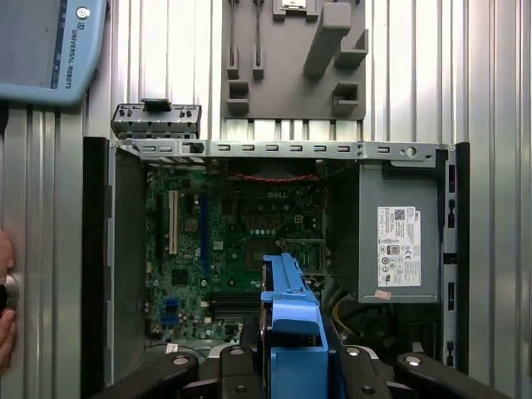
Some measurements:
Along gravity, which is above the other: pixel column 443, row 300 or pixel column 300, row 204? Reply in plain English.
Pixel column 443, row 300 is higher.
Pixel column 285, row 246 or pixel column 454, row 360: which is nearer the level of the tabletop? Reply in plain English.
It's pixel column 285, row 246.
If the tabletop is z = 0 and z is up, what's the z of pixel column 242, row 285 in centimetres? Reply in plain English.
It's 1.7 cm up.
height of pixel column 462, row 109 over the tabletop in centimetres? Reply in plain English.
Its height is 0.0 cm.
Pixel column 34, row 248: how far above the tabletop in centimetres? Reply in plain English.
It's 0.0 cm up.
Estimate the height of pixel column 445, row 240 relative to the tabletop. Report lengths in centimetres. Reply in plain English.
It's 16.7 cm up.
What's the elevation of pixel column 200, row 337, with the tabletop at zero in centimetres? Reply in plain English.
It's 1.8 cm up.
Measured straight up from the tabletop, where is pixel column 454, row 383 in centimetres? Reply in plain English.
Its height is 38.0 cm.
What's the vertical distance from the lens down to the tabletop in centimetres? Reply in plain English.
The camera is at 47.3 cm.
